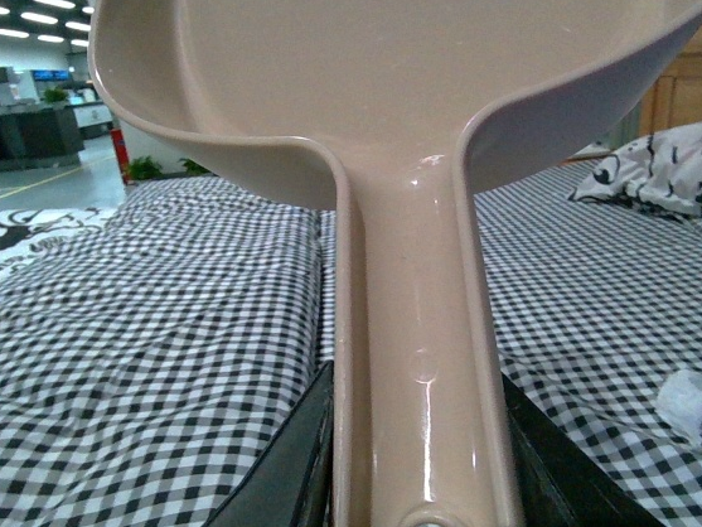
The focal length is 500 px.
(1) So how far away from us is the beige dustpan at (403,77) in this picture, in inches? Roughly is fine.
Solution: 7
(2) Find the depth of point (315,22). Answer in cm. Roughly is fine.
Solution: 20
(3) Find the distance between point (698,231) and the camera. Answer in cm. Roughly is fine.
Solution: 94
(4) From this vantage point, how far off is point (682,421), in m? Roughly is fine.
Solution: 0.46
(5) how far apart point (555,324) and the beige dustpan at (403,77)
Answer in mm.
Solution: 581
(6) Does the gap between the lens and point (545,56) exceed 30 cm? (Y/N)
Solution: N
